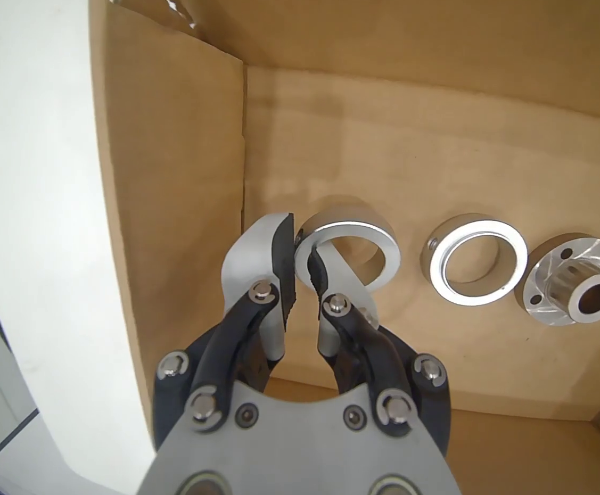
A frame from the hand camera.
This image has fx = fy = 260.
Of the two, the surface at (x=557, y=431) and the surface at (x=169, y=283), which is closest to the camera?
The surface at (x=169, y=283).
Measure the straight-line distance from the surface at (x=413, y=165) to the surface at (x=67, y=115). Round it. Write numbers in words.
Eight inches.
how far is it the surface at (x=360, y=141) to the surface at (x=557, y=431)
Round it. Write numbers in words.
Ten inches.
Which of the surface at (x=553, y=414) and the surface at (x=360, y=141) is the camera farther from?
The surface at (x=553, y=414).
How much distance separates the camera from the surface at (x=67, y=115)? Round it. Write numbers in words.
Six inches.
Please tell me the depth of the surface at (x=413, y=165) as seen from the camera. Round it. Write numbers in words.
Five inches.
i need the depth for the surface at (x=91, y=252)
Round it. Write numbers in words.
Seven inches.
